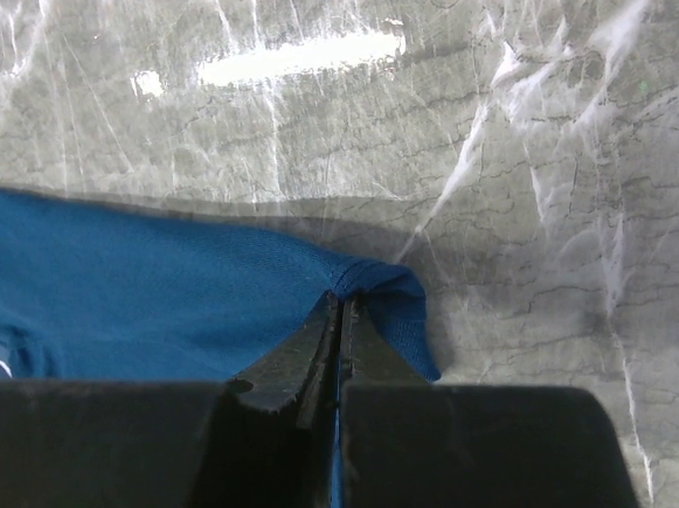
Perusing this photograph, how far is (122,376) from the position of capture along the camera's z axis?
0.249 metres

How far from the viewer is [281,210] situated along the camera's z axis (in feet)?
0.550

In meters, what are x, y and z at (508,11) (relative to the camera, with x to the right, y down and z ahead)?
(0.042, -0.060, 0.110)

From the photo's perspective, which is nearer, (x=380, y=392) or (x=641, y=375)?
(x=380, y=392)

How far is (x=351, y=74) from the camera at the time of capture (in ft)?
0.443

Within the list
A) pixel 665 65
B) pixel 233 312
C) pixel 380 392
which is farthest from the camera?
pixel 233 312

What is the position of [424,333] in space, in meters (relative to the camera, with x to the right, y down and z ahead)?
(0.030, 0.028, 0.159)

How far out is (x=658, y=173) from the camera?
0.363 ft

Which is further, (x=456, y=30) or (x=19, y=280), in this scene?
(x=19, y=280)

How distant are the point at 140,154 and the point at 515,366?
0.163 meters

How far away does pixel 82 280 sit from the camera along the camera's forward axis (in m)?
0.226

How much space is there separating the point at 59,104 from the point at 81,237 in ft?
0.195

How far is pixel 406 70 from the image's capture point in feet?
0.418

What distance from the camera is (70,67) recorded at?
184mm

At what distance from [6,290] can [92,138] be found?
0.117 meters

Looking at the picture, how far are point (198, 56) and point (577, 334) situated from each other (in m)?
0.153

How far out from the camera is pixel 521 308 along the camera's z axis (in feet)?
0.467

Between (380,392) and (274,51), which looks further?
(274,51)

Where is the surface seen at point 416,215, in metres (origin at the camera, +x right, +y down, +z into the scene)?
(0.025, -0.012, 0.145)

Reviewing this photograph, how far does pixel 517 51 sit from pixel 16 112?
21.5 cm

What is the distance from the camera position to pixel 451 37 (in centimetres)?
11.9

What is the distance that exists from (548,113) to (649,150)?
26 millimetres

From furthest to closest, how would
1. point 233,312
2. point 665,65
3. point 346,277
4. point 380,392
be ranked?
point 233,312
point 346,277
point 665,65
point 380,392
